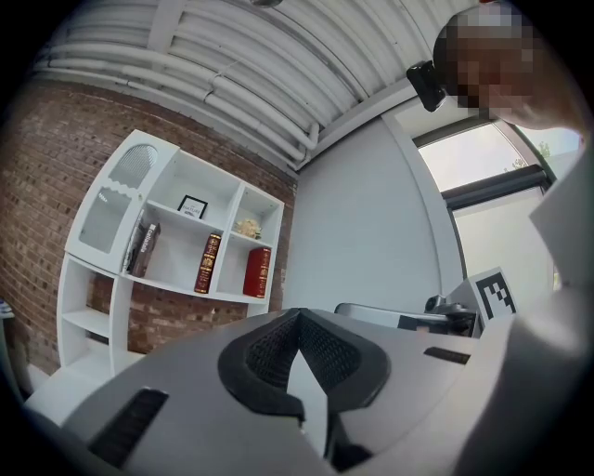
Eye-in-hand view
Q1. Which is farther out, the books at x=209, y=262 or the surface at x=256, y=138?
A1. surface at x=256, y=138

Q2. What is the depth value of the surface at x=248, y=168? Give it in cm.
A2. 115.2

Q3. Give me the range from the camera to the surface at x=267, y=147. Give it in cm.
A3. 114.6

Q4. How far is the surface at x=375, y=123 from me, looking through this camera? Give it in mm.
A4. 934

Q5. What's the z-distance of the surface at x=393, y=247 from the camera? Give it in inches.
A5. 25.0

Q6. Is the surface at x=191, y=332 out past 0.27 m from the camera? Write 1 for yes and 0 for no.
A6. 1

